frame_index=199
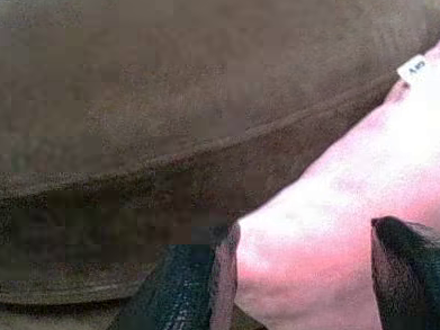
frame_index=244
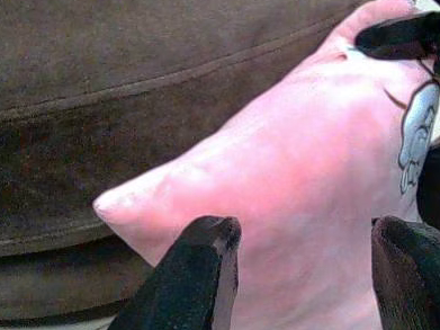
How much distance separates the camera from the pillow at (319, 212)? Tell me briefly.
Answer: Roughly 255mm from the viewpoint.
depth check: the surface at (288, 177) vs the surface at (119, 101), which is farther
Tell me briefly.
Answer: The surface at (119, 101) is deeper.
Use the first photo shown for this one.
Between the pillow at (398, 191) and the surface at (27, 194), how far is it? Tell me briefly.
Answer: Looks like 242mm.
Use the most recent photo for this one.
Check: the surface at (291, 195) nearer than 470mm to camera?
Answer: Yes
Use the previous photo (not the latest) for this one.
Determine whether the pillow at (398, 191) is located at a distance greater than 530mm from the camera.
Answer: No
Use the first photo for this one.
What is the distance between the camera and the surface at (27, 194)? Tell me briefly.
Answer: It's about 323mm away.
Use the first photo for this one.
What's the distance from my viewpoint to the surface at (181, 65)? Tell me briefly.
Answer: It's 324mm away.
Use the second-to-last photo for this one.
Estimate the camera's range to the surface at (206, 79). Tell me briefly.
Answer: About 318mm.
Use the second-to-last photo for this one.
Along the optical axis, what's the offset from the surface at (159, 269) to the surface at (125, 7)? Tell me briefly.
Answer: 289mm more distance.
